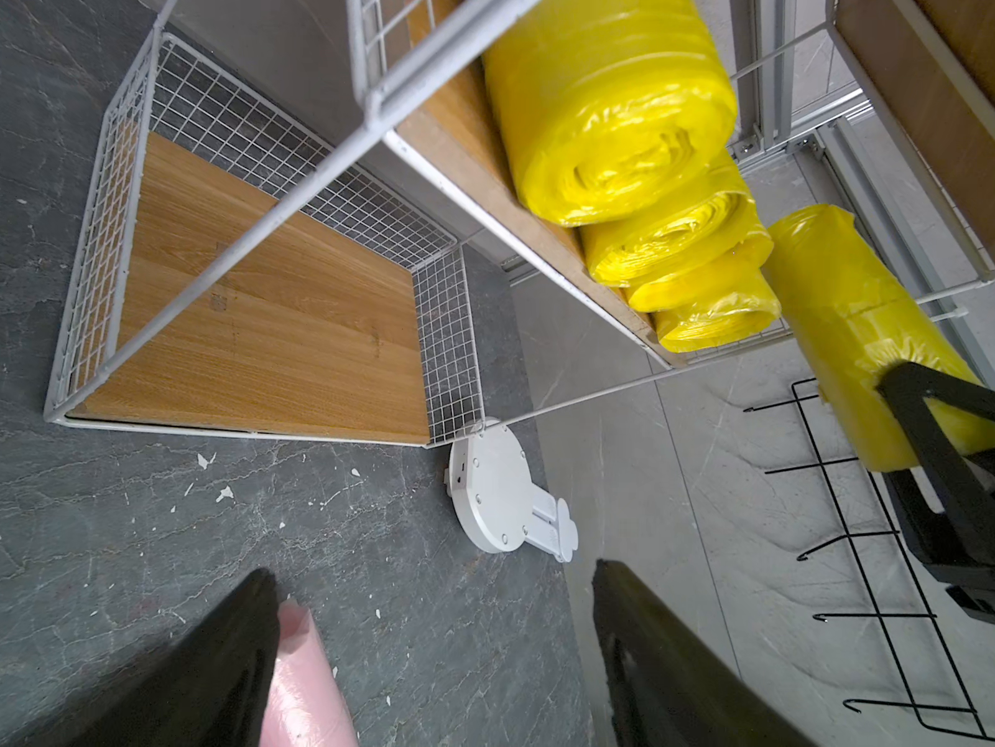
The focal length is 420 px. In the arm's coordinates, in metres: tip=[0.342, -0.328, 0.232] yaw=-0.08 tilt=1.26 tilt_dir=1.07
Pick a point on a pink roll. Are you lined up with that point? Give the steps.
Pink roll: at (305, 691)
Going straight down, the gripper lands at: (99, 626)
Gap right in the picture ≈ 0.096 m
Gap up in the picture ≈ -0.027 m
Picture right, in the arm's axes = (cos(yaw), sin(yaw)) = (cos(-0.08), sin(-0.08)) = (0.997, -0.080)
Picture up, in the arm's axes = (-sin(yaw), cos(yaw)) = (0.080, 0.997)
Move = gap right × picture right + gap up × picture up = 0.096 × (0.997, -0.080) + (-0.027) × (0.080, 0.997) = (0.094, -0.035) m
Goal = tip + move = (0.342, -0.328) + (0.094, -0.035) = (0.436, -0.363) m
Length of the move = √(0.094² + (-0.035)²) = 0.100 m
Lined up (within 0.02 m)? 0.100 ≥ 0.02, so no
